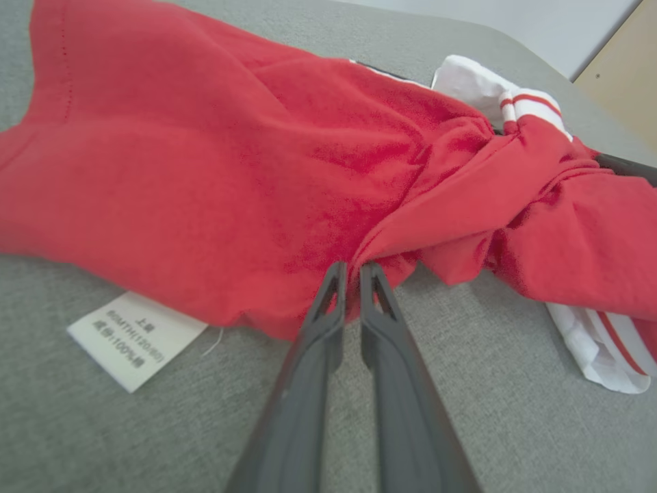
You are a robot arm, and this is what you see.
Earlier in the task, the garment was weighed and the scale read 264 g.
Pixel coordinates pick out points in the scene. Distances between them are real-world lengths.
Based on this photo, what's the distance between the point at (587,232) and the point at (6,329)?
8 in
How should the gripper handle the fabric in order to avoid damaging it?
Grip firmly but lift gently, without tugging.
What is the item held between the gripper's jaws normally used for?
It appears to be a garment, which is normally worn on the body as clothing.
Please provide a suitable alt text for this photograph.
A two-fingered gripper pinches a crumpled red garment with white striped trim on a grey surface.
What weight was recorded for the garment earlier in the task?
The recorded weight of the garment was 264 g.
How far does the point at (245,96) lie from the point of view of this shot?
5 in
